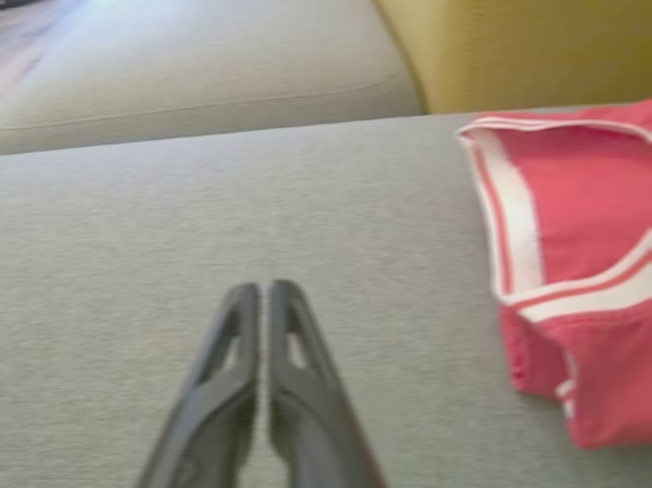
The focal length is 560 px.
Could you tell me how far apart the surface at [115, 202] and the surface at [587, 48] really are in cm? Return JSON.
{"answer_cm": 48.7}

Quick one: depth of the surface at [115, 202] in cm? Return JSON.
{"answer_cm": 38.2}

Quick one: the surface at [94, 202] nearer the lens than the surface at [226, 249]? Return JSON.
{"answer": false}

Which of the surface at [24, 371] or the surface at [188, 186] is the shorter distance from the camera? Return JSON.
{"answer": "surface at [24, 371]"}

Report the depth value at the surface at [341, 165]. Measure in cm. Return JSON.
{"answer_cm": 40.8}

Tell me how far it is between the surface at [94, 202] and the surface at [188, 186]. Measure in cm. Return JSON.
{"answer_cm": 6.9}

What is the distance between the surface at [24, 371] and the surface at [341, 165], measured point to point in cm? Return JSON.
{"answer_cm": 24.8}

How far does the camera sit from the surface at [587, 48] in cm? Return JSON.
{"answer_cm": 59.0}

